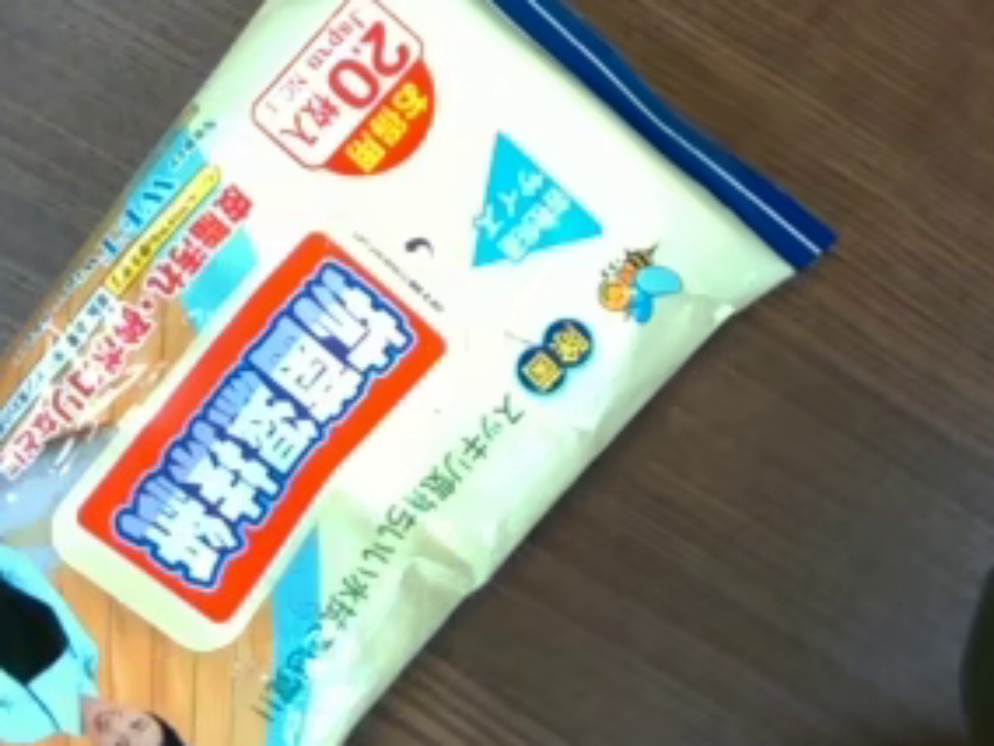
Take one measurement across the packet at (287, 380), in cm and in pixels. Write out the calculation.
Real size ≈ 11.8 cm
Endpoints: (109, 218), (492, 567)
Apparent size = √((492 − 109)² + (567 − 218)²) = 518 px
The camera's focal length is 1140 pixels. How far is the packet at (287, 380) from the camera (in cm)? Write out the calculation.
Depth = focal length × real size / apparent size = 1140 × 11.8 / 518 = 26.0 cm
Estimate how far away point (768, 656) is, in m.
0.293
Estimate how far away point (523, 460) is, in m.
0.262
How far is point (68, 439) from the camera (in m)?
0.246
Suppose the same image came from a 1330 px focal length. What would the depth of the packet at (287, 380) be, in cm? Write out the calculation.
Depth = focal length × real size / apparent size = 1330 × 11.8 / 518 = 30.3 cm
